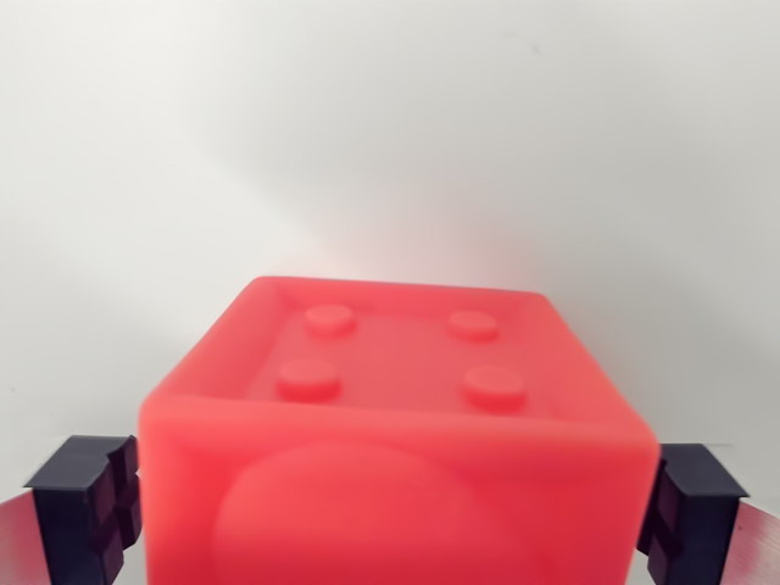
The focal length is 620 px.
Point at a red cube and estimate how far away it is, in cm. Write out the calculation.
Location: (354, 433)
Edges: (140, 431), (650, 431)
Apparent size = 650 − 140 = 510 px
Actual size ≈ 5.4 cm
Depth = focal length × actual size / apparent size = 620 × 5.4 / 510 = 6.6 cm
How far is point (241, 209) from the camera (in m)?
0.110
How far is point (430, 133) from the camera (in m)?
0.106
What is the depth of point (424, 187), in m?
0.109
